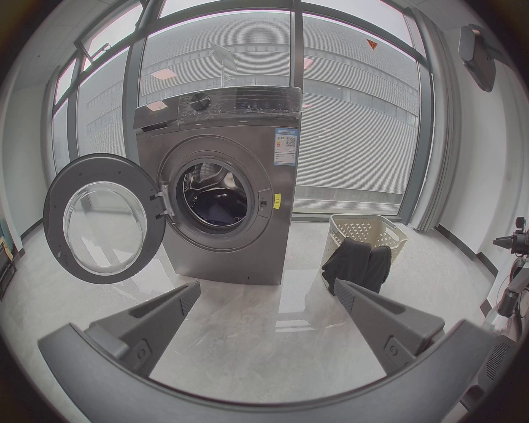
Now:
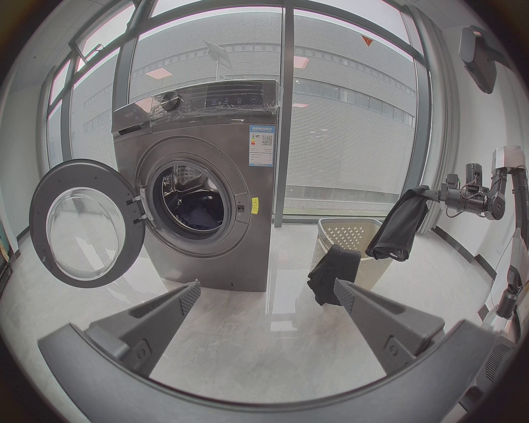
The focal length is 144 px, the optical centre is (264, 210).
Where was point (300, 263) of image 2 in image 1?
[310, 259]
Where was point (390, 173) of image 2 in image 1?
[394, 173]
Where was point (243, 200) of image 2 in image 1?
[266, 196]
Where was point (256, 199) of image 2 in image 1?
[279, 195]
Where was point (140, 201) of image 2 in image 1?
[162, 197]
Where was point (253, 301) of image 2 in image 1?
[268, 294]
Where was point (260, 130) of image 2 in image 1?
[285, 133]
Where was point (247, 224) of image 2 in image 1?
[268, 219]
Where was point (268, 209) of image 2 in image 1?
[289, 204]
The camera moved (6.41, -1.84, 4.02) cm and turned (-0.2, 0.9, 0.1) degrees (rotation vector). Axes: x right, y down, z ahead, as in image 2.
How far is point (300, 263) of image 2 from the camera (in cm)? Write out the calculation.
Same point in image 1: (310, 259)
Lens distortion: small
Without the rotation = (310, 259) rotated by (0.2, -0.9, -0.1) degrees = (308, 258)
Disparity in x = 308 − 300 = 8 px, too small to triangulate
Depth ≈ 85.4 cm
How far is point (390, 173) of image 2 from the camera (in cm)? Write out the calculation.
Same point in image 1: (394, 173)
Lens distortion: too large to triangulate
Depth ≈ 116.3 cm
